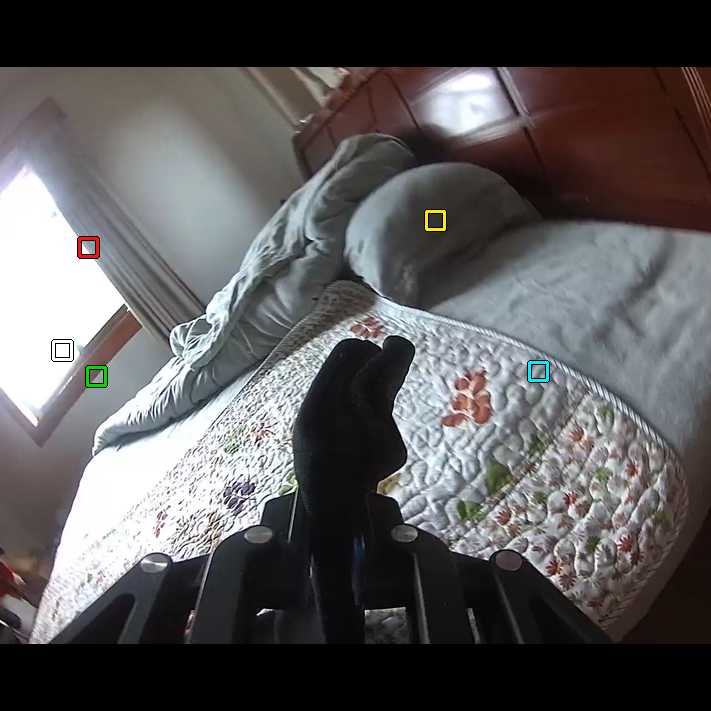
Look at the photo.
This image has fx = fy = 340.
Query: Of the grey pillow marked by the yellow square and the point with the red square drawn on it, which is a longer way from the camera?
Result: The point with the red square drawn on it.
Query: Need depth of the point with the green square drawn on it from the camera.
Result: 6.0 ft.
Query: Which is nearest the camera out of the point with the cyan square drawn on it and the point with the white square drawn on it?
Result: The point with the cyan square drawn on it.
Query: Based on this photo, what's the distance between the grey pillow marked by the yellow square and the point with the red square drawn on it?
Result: 6.7 ft.
